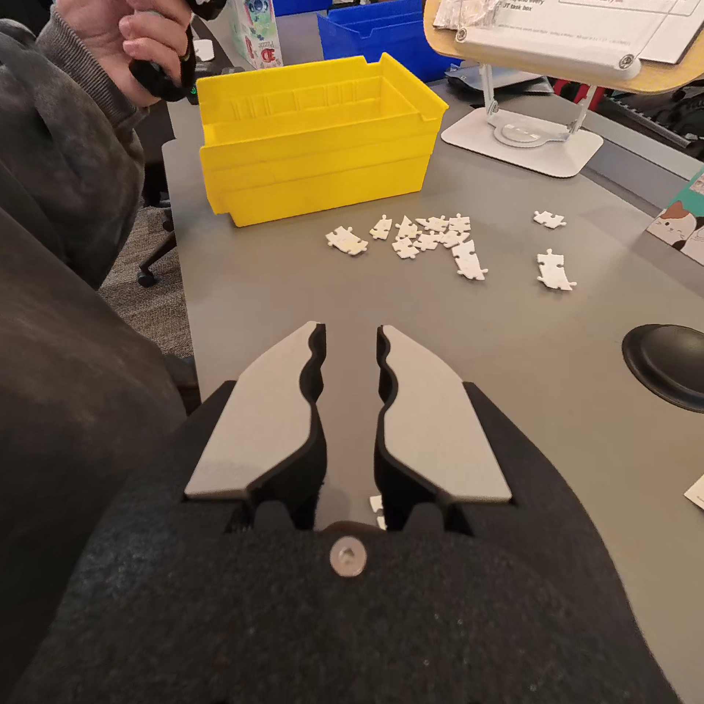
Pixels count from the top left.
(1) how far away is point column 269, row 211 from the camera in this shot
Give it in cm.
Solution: 39 cm
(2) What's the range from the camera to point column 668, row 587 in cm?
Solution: 19 cm
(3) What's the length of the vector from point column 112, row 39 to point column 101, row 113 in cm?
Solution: 7 cm
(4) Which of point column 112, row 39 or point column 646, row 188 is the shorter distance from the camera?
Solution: Point column 112, row 39
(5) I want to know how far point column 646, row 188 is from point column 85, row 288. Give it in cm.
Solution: 69 cm
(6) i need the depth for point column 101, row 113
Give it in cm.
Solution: 30 cm
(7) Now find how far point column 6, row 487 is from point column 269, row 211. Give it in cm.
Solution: 35 cm
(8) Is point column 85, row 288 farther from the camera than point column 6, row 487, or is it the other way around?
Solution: Point column 85, row 288
